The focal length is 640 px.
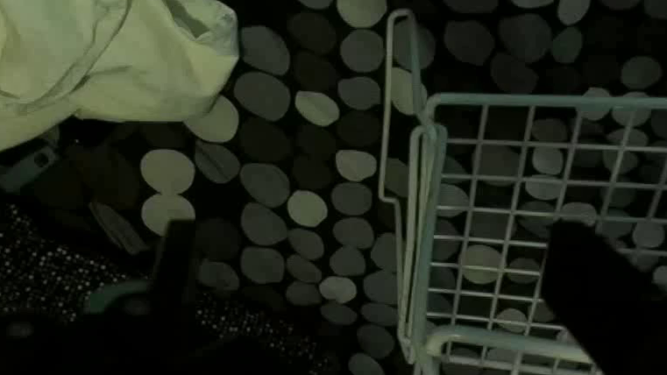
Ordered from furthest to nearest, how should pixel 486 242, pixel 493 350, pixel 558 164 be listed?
pixel 493 350 > pixel 486 242 > pixel 558 164

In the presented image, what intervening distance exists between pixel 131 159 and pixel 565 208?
422 mm

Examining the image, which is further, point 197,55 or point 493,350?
point 493,350

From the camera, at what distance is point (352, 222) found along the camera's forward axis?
2.208 ft

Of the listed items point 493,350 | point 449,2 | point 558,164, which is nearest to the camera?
point 449,2

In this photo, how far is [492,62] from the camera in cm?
55.2

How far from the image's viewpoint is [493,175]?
2.027ft

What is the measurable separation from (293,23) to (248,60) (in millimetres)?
57

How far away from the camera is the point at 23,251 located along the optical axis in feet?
2.109

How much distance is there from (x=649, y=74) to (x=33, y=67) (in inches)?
19.68

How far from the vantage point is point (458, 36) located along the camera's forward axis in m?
0.545

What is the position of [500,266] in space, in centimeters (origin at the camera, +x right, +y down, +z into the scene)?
(16.5, 8.0, 67.9)

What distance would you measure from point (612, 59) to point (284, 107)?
10.79 inches

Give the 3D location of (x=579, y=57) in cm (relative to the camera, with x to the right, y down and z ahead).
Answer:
(19.3, -10.4, 54.0)

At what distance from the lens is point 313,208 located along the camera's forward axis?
0.669 metres

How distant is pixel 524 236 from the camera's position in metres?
0.655

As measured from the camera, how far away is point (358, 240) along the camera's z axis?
68.5 centimetres

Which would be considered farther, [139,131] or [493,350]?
[493,350]

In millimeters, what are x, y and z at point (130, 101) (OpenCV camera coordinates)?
(-185, -79, 566)

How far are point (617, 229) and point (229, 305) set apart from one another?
396 mm

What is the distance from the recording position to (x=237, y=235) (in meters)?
0.694

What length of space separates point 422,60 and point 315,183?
16.7 cm

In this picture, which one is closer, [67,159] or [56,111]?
[56,111]
